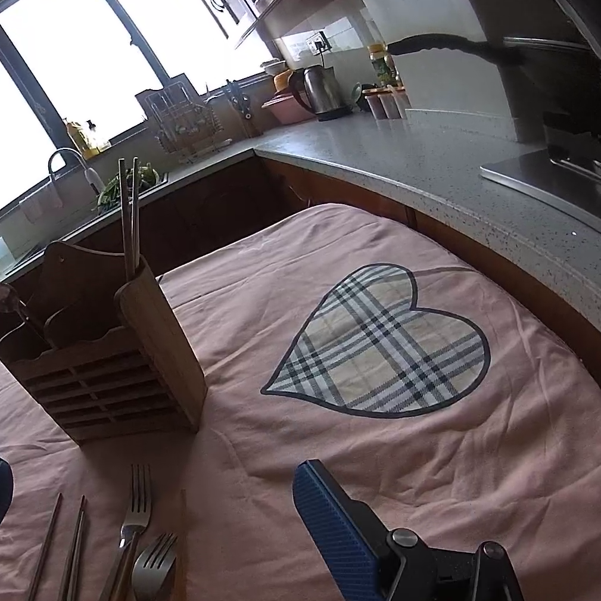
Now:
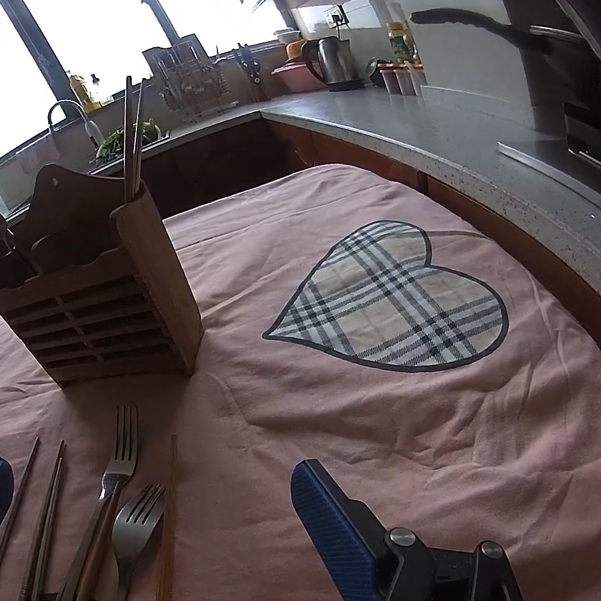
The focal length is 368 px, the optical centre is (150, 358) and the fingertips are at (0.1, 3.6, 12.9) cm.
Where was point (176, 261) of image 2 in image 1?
[177, 326]
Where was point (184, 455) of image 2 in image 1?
[193, 507]
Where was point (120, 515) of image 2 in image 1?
[138, 561]
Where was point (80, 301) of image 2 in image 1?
[92, 372]
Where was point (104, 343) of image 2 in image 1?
[116, 407]
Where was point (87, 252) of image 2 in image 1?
[96, 328]
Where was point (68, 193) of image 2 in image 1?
[74, 270]
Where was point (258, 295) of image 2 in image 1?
[256, 351]
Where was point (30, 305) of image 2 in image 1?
[46, 375]
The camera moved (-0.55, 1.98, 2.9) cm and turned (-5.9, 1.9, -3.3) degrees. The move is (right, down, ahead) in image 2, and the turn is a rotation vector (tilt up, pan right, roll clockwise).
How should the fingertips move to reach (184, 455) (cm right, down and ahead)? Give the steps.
In image 1: (193, 507)
Lens distortion: small
Corrected for the turn = (193, 507) rotated by (5.9, -1.9, 3.3) degrees = (172, 466)
Parallax in x = 172 − 184 = -12 px
Pixels from centre = 172 − 150 = 22 px
Depth = (focal length × move right − pixels from centre × move ahead) ÷ parallax = (368 × (-0.55) − 22 × 2.9) ÷ (-12) = (-202.4 − 63.8) ÷ (-12) = -266.2 ÷ (-12) = 22.2 cm
Right of the camera ≈ 2.2 cm
Down from the camera ≈ 6.0 cm
From the fingertips = (right, down, depth) − fingertips = (2.2, 6.0, 22.2) − (0.1, 3.6, 12.9) = (2.1, 2.4, 9.3) cm
If I closed now, would that point be between the fingertips? no
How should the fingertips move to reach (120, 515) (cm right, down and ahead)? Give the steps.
In image 1: (138, 561)
Lens distortion: too large to triangulate
Estimated depth ≈ 20.3 cm
Right of the camera ≈ -1.8 cm
Down from the camera ≈ 9.3 cm
From the fingertips = (right, down, depth) − fingertips = (-1.8, 9.3, 20.3) − (0.1, 3.6, 12.9) = (-1.9, 5.7, 7.4) cm
If I closed now, would that point be between the fingertips? no
